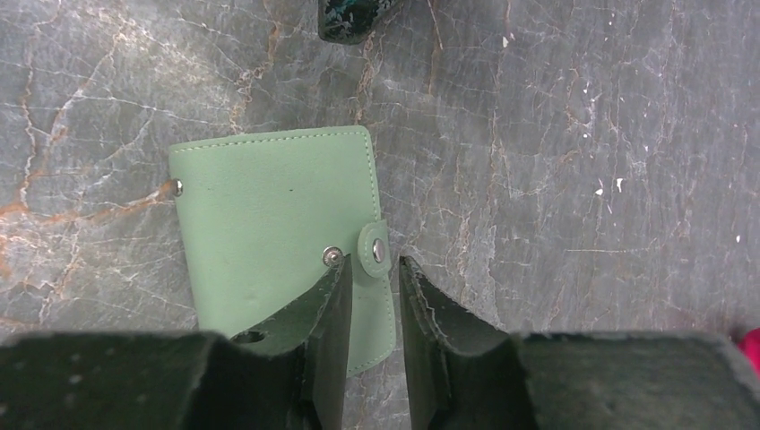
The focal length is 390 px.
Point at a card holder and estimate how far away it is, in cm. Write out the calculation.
Position in the image: (278, 199)
Edge pixels: (189, 270), (387, 241)
Apparent span = √((387 - 189)² + (270 - 241)²) = 200 px
Physical span ≈ 7.9 cm
Distance = focal length × physical span / apparent span = 390 × 7.9 / 200 = 15.4 cm
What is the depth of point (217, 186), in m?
0.145
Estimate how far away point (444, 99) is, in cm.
21.4
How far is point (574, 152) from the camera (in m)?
0.265
